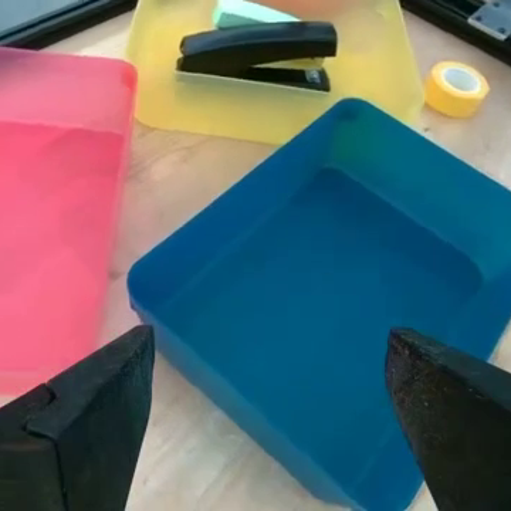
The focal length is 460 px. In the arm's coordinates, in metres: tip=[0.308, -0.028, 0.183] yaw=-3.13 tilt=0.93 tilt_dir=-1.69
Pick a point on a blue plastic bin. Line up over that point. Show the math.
Blue plastic bin: at (364, 240)
Going straight down, the gripper lands at: (184, 468)
Offset right in the image ≈ 0.138 m
Offset up in the image ≈ 0.176 m
Image right, in the arm's axes = (cos(yaw), sin(yaw)) = (cos(-3.13), sin(-3.13)) = (-1.000, -0.012)
Image up, in the arm's axes = (-sin(yaw), cos(yaw)) = (0.012, -1.000)
Move = offset right · image right + offset up · image up = 0.138 · (-1.000, -0.012) + 0.176 · (0.012, -1.000) = (-0.136, -0.178) m
New position = tip + move = (0.308, -0.028) + (-0.136, -0.178) = (0.172, -0.206) m
Distance to move = √((-0.136)² + (-0.178)²) = 0.224 m
Lined up to begin with (within 0.02 m)? 0.224 ≥ 0.02, so no
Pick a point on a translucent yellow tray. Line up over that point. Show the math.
Translucent yellow tray: at (224, 107)
Going straight down, the gripper lands at: (184, 468)
Offset right in the image ≈ 0.016 m
Offset up in the image ≈ 0.280 m
Image right, in the arm's axes = (cos(yaw), sin(yaw)) = (cos(-3.13), sin(-3.13)) = (-1.000, -0.012)
Image up, in the arm's axes = (-sin(yaw), cos(yaw)) = (0.012, -1.000)
Move = offset right · image right + offset up · image up = 0.016 · (-1.000, -0.012) + 0.280 · (0.012, -1.000) = (-0.013, -0.280) m
New position = tip + move = (0.308, -0.028) + (-0.013, -0.280) = (0.295, -0.308) m
Distance to move = √((-0.013)² + (-0.280)²) = 0.280 m
Lined up to begin with (within 0.02 m)? 0.280 ≥ 0.02, so no
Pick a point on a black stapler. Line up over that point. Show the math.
Black stapler: at (227, 51)
Going straight down, the gripper lands at: (184, 468)
Offset right in the image ≈ 0.017 m
Offset up in the image ≈ 0.350 m
Image right, in the arm's axes = (cos(yaw), sin(yaw)) = (cos(-3.13), sin(-3.13)) = (-1.000, -0.012)
Image up, in the arm's axes = (-sin(yaw), cos(yaw)) = (0.012, -1.000)
Move = offset right · image right + offset up · image up = 0.017 · (-1.000, -0.012) + 0.350 · (0.012, -1.000) = (-0.013, -0.350) m
New position = tip + move = (0.308, -0.028) + (-0.013, -0.350) = (0.295, -0.378) m
Distance to move = √((-0.013)² + (-0.350)²) = 0.350 m
Lined up to begin with (within 0.02 m)? 0.350 ≥ 0.02, so no
